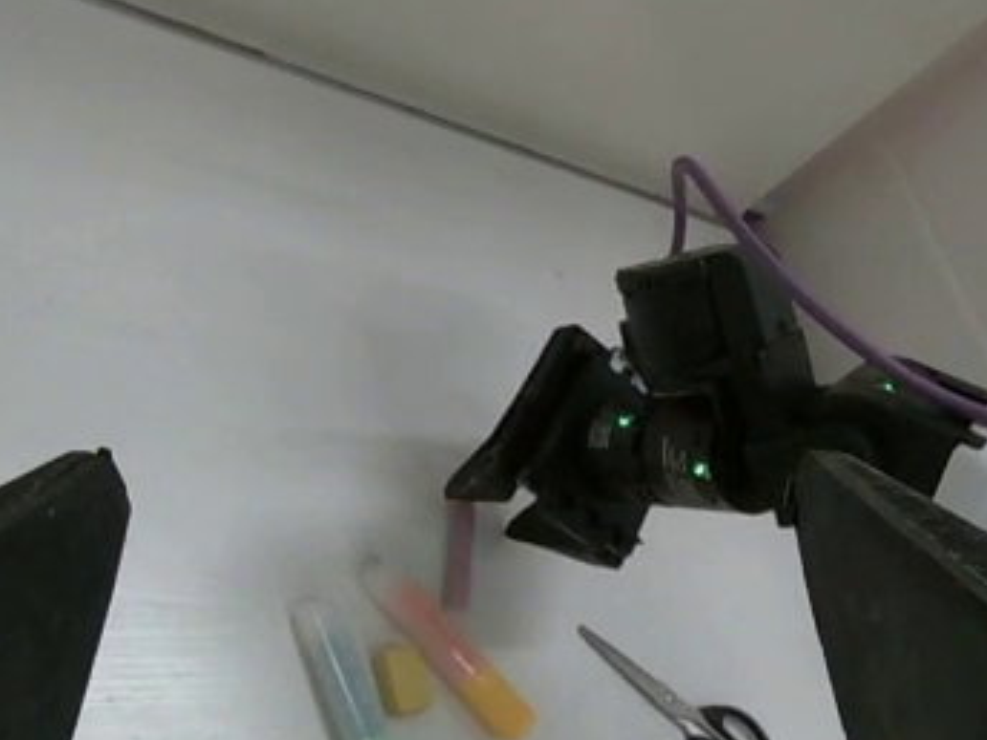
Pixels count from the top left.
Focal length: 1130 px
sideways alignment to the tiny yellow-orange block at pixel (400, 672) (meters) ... left: 0.044
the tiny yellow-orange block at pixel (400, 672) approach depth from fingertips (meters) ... 0.147
